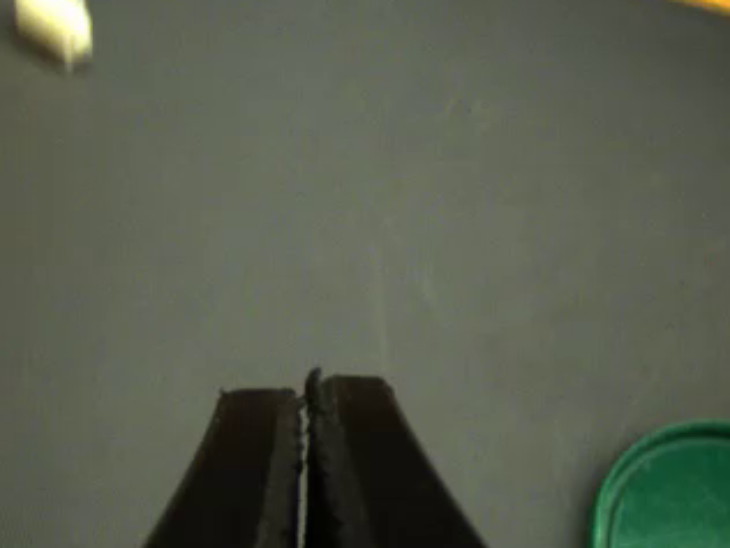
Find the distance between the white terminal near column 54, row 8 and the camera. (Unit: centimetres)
44.1 centimetres
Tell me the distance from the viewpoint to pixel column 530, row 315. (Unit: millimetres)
404 millimetres
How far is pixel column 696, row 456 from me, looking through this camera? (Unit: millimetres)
373 millimetres
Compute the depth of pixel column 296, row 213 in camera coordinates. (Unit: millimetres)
418 millimetres
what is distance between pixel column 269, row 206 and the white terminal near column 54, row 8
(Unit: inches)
3.8 inches
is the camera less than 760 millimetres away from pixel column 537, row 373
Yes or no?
yes
